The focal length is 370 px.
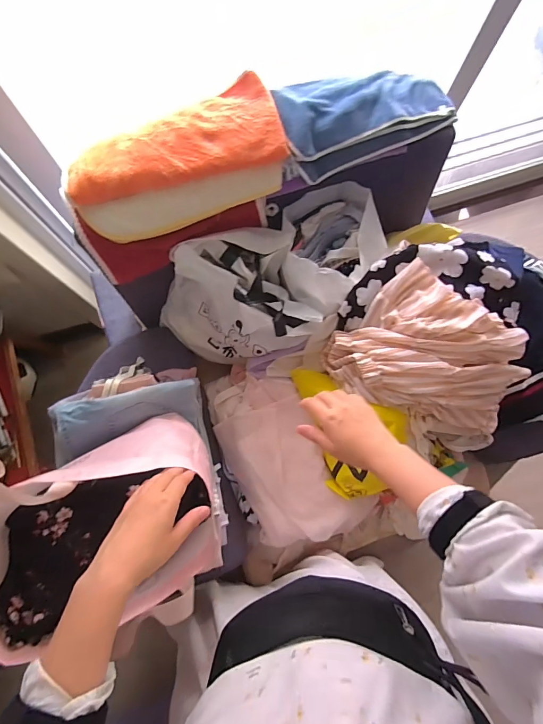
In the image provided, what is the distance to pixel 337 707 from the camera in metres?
0.30

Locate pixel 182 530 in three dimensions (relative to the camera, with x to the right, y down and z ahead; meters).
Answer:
(-0.097, 0.184, 0.400)

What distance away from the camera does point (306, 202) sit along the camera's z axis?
75.4cm

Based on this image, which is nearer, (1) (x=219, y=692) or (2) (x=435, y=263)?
(1) (x=219, y=692)

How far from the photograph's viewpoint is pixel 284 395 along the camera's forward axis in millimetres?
785

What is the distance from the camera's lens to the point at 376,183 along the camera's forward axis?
0.74 m

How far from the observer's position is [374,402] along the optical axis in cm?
70.0

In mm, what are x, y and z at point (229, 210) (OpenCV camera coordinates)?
(-80, -293, 710)

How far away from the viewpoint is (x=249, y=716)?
31.4 centimetres

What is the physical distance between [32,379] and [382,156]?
123.2cm

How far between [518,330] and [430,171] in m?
0.37

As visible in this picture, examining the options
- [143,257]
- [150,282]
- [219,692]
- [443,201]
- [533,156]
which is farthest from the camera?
[443,201]

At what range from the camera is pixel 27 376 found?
3.966 ft

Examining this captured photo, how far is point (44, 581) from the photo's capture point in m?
0.50

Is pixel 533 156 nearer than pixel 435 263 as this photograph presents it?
No

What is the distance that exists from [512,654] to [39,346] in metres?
1.41

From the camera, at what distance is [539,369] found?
73.6cm

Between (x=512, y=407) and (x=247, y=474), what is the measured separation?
58.9 centimetres

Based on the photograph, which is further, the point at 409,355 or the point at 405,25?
the point at 405,25

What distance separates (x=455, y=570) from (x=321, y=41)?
3.447 feet

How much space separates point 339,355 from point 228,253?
299 millimetres

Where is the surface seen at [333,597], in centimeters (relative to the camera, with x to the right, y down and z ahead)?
(7.0, 26.7, 41.6)

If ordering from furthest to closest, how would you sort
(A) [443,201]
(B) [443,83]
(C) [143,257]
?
(A) [443,201]
(B) [443,83]
(C) [143,257]
